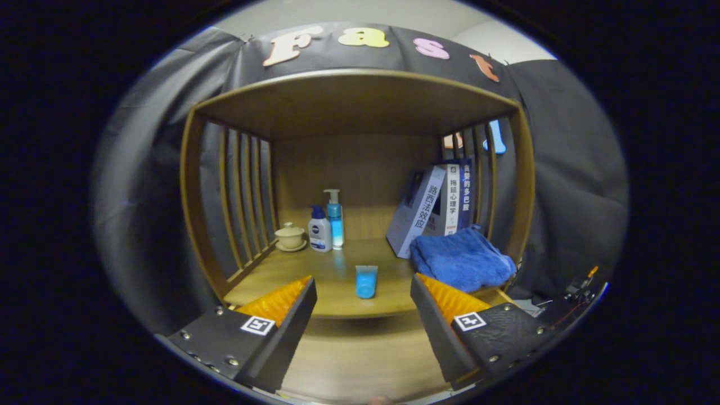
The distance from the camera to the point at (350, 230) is 58.7 centimeters.
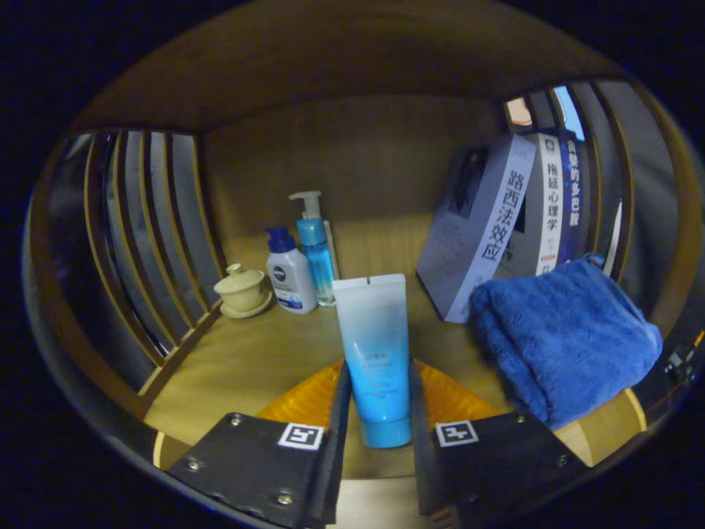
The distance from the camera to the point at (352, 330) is 12.0 centimeters.
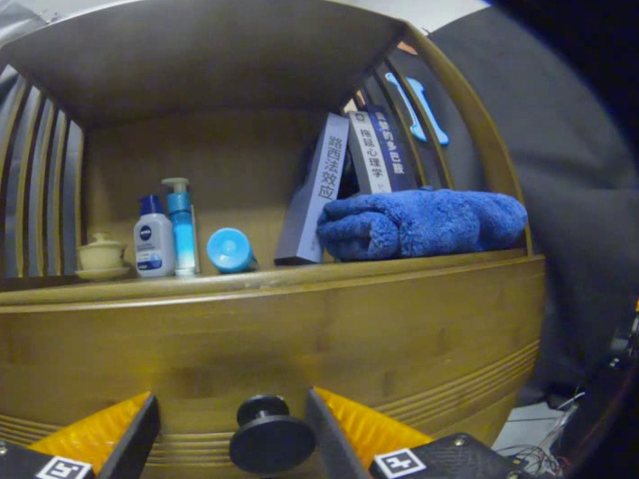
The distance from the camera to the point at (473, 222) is 21.4 centimeters.
